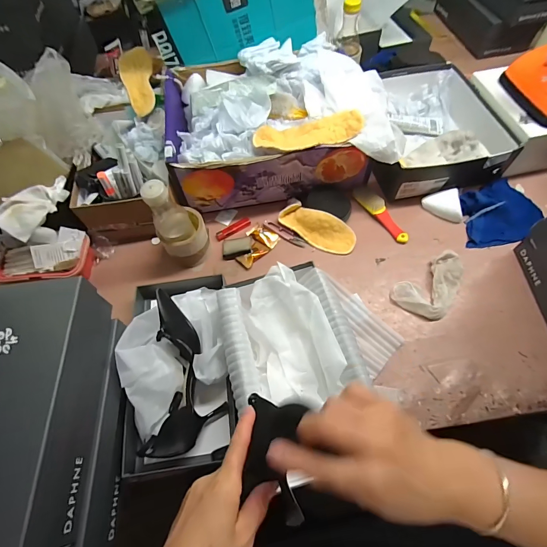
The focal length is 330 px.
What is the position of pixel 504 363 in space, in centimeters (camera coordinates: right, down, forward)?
(39.1, 15.2, 55.6)

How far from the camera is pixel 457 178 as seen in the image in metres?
0.721

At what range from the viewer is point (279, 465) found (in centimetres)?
26.3

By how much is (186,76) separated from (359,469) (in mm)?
817

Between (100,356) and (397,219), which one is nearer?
(100,356)

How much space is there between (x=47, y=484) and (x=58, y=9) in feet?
3.571

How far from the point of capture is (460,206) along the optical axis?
670 millimetres

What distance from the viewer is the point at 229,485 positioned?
0.279 m

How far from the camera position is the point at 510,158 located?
0.661 meters

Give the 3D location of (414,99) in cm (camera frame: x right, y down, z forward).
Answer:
(33.9, -41.9, 79.1)

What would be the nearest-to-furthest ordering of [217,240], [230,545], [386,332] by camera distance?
1. [230,545]
2. [386,332]
3. [217,240]

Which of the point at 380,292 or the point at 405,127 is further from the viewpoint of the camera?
the point at 405,127

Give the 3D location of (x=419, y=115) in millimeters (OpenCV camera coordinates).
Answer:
(354, -383, 796)

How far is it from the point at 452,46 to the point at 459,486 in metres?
1.267

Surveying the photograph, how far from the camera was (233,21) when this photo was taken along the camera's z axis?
0.680 metres

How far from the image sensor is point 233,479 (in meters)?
0.283

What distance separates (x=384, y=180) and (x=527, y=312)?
1.216 ft

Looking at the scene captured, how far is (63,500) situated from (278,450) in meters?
0.276

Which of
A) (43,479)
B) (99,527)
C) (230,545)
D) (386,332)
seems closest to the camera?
(230,545)

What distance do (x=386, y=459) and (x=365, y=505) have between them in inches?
1.35

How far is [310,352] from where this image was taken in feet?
1.661

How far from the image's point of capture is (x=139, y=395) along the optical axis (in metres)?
0.480

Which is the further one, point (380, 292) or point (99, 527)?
point (380, 292)
